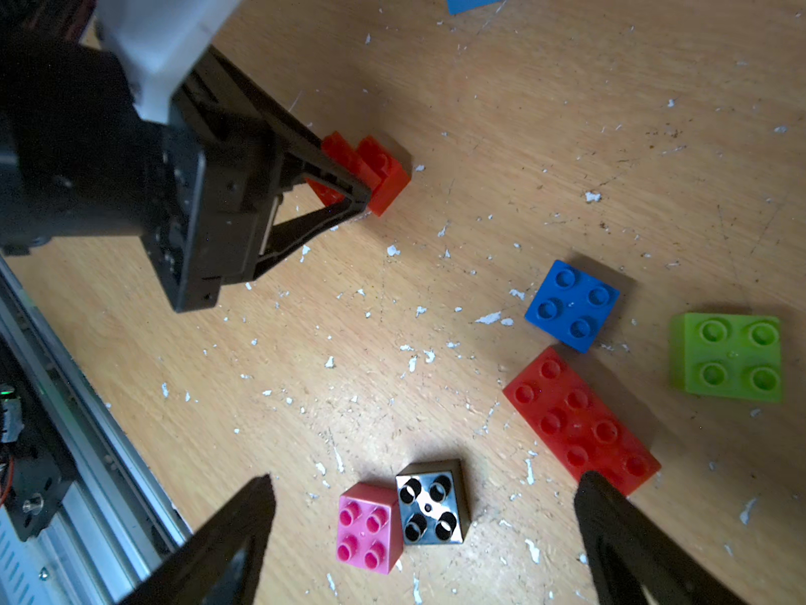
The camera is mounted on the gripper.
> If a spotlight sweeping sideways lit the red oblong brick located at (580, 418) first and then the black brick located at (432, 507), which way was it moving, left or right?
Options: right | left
left
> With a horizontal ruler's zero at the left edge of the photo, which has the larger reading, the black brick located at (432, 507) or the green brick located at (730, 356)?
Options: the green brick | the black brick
the green brick
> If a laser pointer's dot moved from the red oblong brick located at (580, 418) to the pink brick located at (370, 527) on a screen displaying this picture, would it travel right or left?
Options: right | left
left
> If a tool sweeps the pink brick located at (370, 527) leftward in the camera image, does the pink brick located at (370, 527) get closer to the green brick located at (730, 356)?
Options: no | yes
no
